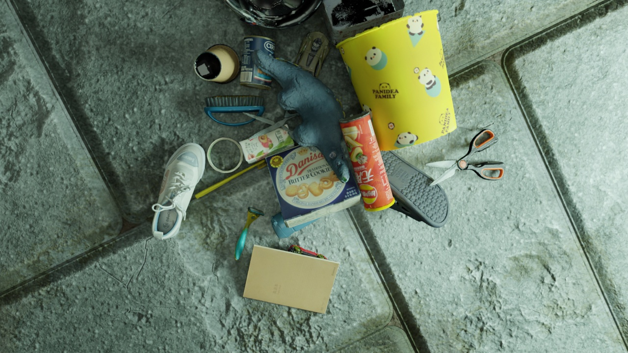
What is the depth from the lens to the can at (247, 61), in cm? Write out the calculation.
Edge pixels: (259, 36), (254, 87)
Actual size across the line of sight ≈ 12.1 cm
Size in pixels = √((259 − 254)² + (87 − 36)²) = 51 px
Focal length ≈ 450 px
Distance from the camera = focal length × actual size ÷ size in pixels = 450 × 12.1 ÷ 51 = 106.8 cm
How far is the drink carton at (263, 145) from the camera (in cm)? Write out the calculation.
Edge pixels: (243, 154), (291, 137)
Actual size across the line of sight ≈ 12.2 cm
Size in pixels = √((291 − 243)² + (154 − 137)²) = 51 px
Distance from the camera = focal length × actual size ÷ size in pixels = 450 × 12.2 ÷ 51 = 107.6 cm
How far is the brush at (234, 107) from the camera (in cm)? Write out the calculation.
Edge pixels: (204, 110), (264, 110)
Actual size across the line of sight ≈ 14.3 cm
Size in pixels = 264 − 204 = 60 px
Distance from the camera = focal length × actual size ÷ size in pixels = 450 × 14.3 ÷ 60 = 107.2 cm
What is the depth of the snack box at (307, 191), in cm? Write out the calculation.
Edge pixels: (279, 205), (355, 178)
Actual size across the line of sight ≈ 18.6 cm
Size in pixels = √((355 − 279)² + (205 − 178)²) = 81 px
Distance from the camera = focal length × actual size ÷ size in pixels = 450 × 18.6 ÷ 81 = 103.3 cm
